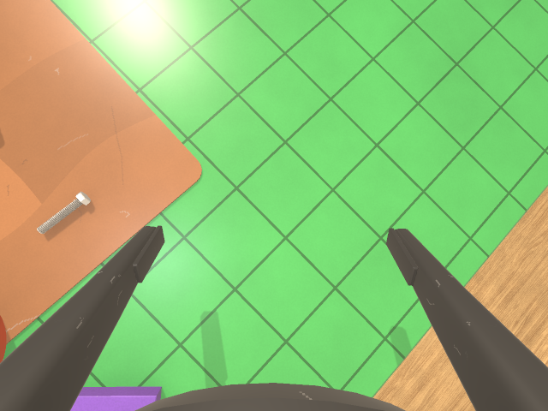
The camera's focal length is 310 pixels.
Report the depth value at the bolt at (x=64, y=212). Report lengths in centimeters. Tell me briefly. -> Seen from the camera, the bolt at (x=64, y=212) lies at a depth of 14.9 centimeters.
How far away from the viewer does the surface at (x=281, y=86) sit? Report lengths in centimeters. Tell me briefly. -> The distance from the camera to the surface at (x=281, y=86) is 17.5 centimeters.
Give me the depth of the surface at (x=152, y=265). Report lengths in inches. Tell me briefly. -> The distance from the camera to the surface at (x=152, y=265) is 6.1 inches.
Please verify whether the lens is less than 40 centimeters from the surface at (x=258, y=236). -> yes
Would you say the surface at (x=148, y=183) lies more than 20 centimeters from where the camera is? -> no
